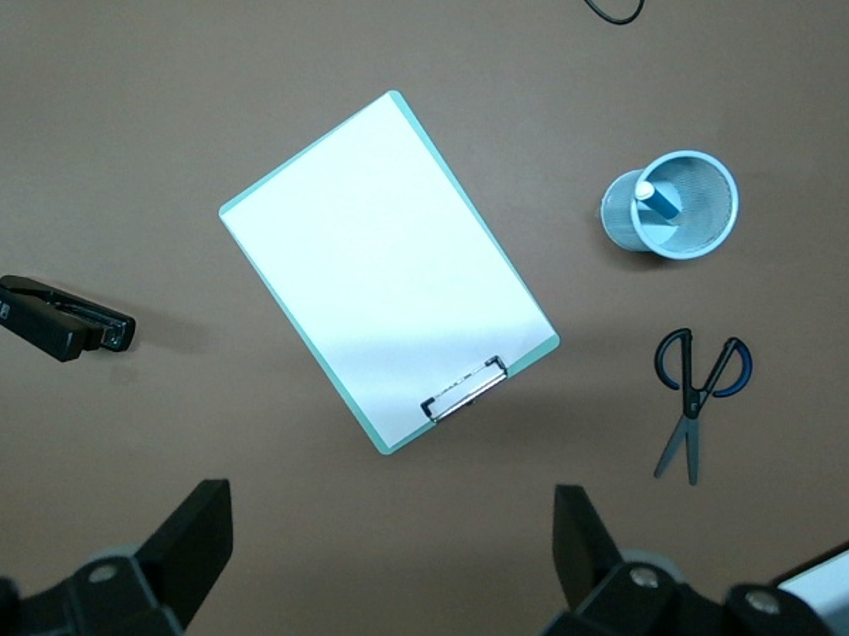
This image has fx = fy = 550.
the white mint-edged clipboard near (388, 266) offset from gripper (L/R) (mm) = left: 32
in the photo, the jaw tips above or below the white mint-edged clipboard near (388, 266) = below
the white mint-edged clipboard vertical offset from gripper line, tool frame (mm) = up: 45
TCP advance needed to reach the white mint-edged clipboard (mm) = 405
